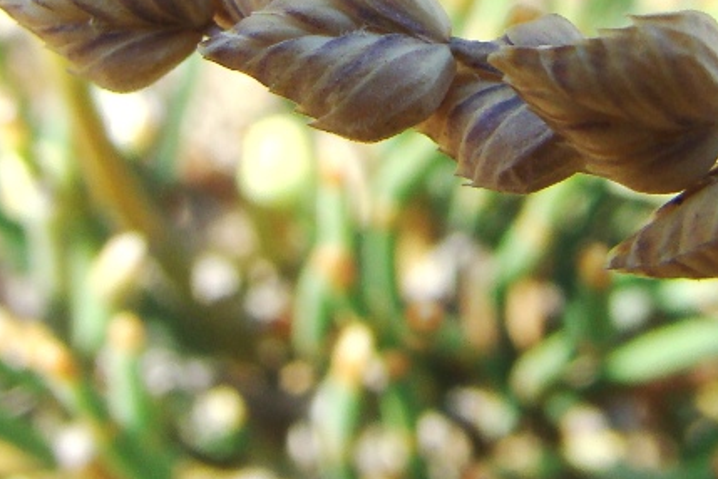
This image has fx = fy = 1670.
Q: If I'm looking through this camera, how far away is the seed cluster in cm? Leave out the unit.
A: 4.5
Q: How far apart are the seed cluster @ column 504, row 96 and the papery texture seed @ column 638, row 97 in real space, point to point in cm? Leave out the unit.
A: 0.4
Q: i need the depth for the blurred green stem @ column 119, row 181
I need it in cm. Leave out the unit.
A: 7.4
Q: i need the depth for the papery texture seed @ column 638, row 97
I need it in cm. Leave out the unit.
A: 4.3
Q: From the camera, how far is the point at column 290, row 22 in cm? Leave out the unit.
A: 4.3
